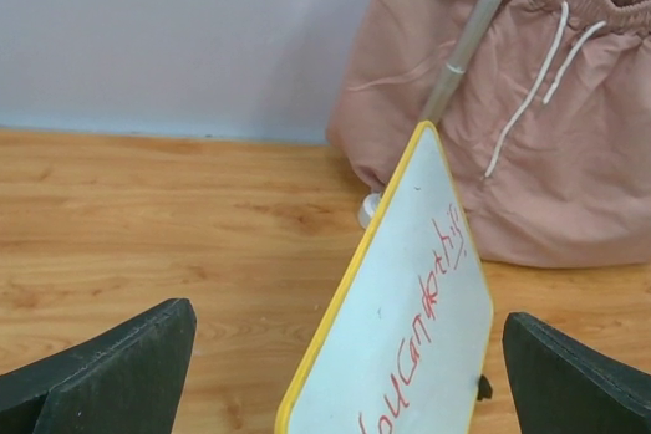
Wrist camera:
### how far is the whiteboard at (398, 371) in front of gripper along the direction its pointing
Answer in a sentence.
In the gripper's forward direction, the gap from the tips to the whiteboard at (398, 371) measures 11.8 centimeters.

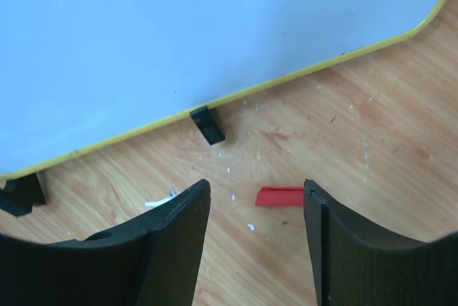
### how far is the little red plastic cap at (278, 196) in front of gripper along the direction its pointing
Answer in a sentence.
In the gripper's forward direction, the gap from the tips to the little red plastic cap at (278, 196) measures 2.3 centimeters.

